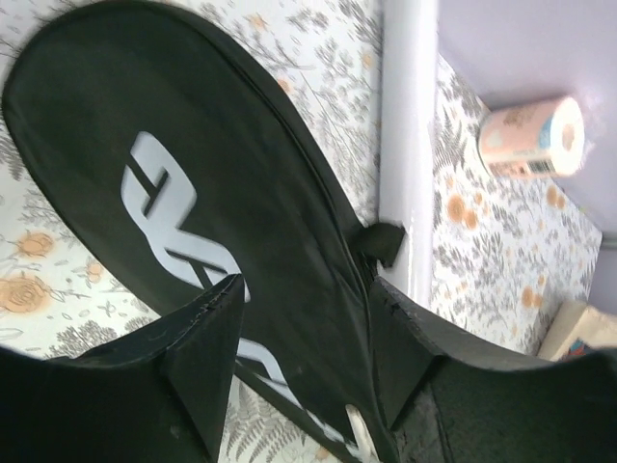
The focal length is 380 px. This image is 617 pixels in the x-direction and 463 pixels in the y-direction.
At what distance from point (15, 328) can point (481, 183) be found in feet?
1.98

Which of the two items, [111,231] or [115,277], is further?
[115,277]

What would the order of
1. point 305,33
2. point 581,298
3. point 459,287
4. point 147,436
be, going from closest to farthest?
1. point 147,436
2. point 305,33
3. point 459,287
4. point 581,298

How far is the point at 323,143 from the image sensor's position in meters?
0.43

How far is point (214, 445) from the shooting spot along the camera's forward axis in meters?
0.11

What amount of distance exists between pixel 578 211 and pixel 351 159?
2.010ft

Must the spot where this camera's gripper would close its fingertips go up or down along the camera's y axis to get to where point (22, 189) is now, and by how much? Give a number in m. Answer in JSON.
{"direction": "up", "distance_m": 0.054}

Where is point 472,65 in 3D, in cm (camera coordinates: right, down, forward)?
(23.4, -24.4, 53.6)

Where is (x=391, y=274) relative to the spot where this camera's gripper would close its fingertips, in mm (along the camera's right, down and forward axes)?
(96, 26, 283)

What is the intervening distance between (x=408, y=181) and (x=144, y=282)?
0.933ft

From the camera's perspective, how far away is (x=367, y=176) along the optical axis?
0.46m

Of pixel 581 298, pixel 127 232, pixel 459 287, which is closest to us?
pixel 127 232

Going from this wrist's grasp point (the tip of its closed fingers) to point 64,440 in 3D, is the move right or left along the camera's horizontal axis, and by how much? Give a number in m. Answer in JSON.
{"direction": "left", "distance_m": 0.029}

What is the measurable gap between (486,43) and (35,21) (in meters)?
0.50

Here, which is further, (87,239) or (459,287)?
(459,287)

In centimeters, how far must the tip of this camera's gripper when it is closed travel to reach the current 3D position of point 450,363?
8.8

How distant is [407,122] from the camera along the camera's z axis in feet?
1.39

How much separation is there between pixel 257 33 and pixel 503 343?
61.0cm

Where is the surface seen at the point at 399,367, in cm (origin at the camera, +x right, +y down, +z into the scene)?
(2.4, 3.5, 9.9)

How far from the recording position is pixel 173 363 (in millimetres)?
73

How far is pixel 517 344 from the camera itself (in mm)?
667

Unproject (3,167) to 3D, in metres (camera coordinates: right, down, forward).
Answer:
(-0.227, -0.050, 0.276)

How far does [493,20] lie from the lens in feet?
1.50

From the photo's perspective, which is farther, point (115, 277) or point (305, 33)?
point (305, 33)

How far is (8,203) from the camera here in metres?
0.28

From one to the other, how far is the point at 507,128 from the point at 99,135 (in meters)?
0.53

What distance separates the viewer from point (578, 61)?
0.47m
